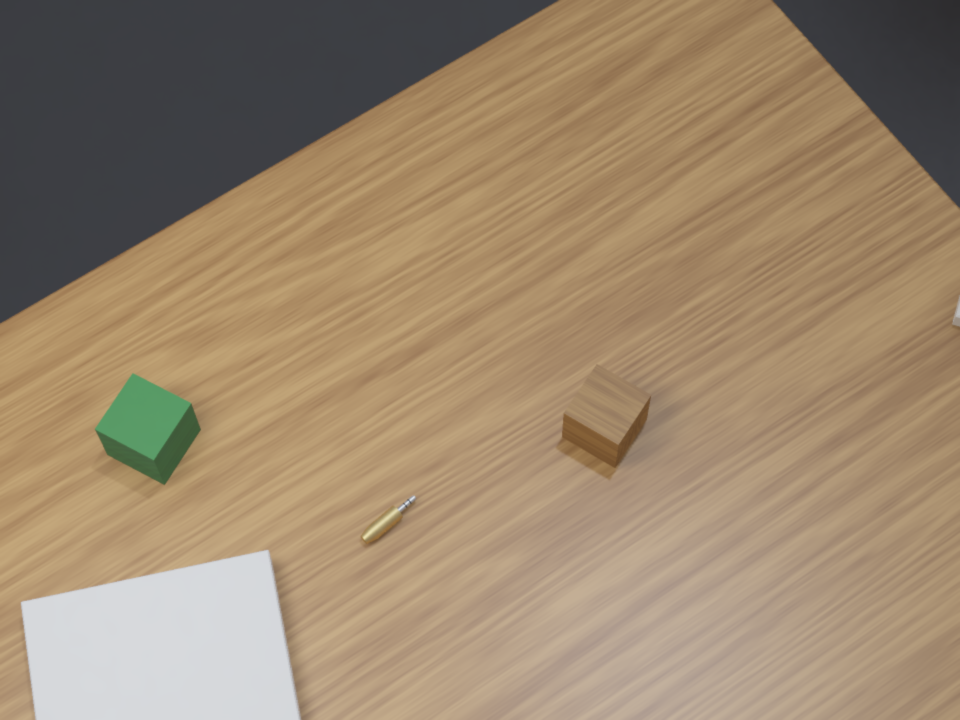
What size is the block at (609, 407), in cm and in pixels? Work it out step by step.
Physical size ~ 5.1 cm
Edges: (585, 450), (625, 380)
Apparent size = sqrt((625 - 585)**2 + (450 - 380)**2) = 81 px
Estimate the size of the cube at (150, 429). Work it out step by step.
Physical size ~ 5.5 cm
Edges: (111, 404), (185, 452)
Apparent size = sqrt((185 - 111)**2 + (452 - 404)**2) = 88 px
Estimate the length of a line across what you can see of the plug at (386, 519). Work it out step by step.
Physical size ~ 4.1 cm
Edges: (363, 540), (414, 497)
Apparent size = sqrt((414 - 363)**2 + (540 - 497)**2) = 67 px
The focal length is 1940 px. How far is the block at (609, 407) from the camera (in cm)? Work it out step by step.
Distance from the camera = focal length * physical size / apparent size = 1940 * 5.1 / 81 = 122.1 cm
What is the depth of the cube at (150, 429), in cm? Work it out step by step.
Distance from the camera = focal length * physical size / apparent size = 1940 * 5.5 / 88 = 121.2 cm
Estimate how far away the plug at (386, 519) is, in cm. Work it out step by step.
Distance from the camera = focal length * physical size / apparent size = 1940 * 4.1 / 67 = 118.7 cm
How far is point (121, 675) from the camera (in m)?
1.12
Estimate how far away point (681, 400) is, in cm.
121.0
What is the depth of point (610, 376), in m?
1.18
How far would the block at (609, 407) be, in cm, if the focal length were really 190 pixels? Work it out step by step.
Distance from the camera = focal length * physical size / apparent size = 190 * 5.1 / 81 = 12.0 cm
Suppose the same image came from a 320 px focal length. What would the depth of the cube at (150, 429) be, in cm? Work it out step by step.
Distance from the camera = focal length * physical size / apparent size = 320 * 5.5 / 88 = 20.0 cm
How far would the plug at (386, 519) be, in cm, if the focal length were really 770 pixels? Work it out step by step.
Distance from the camera = focal length * physical size / apparent size = 770 * 4.1 / 67 = 47.1 cm
